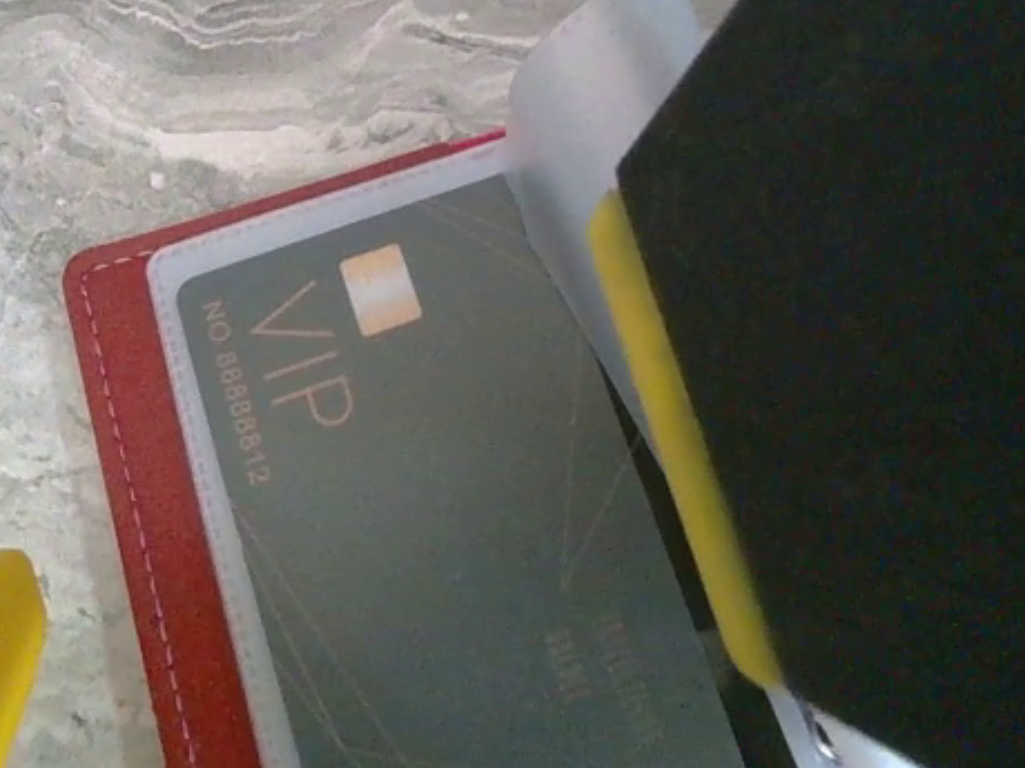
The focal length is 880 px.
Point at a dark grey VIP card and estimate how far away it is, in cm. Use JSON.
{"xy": [453, 539], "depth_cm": 10.8}
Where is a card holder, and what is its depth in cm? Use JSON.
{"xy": [128, 408], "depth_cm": 11.7}
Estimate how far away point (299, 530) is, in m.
0.109
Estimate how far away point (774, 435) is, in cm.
5.2
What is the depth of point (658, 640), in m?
0.104
